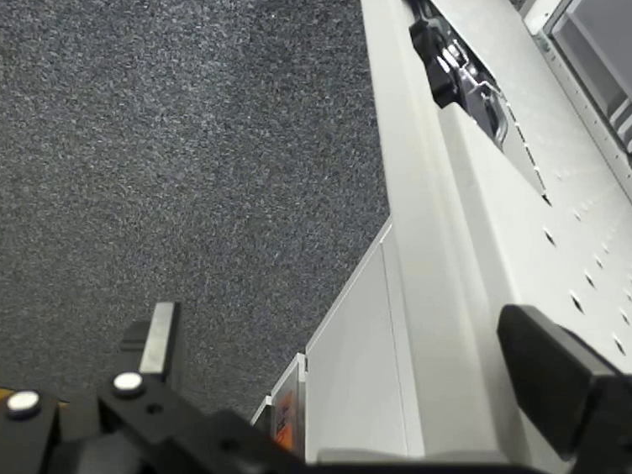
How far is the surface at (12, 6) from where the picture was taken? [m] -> 1.299 m
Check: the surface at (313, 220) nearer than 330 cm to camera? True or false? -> True
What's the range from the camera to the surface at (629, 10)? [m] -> 1.117 m
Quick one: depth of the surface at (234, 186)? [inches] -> 66.8 in
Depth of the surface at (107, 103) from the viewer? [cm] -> 148.9 cm
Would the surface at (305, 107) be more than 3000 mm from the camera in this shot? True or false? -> False
